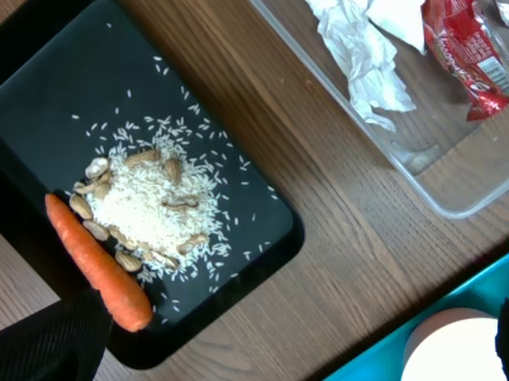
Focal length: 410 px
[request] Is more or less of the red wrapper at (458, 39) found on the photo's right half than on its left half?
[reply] more
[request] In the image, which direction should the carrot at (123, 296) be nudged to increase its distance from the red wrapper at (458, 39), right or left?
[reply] left
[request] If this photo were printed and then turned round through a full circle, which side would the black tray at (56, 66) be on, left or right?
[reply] left
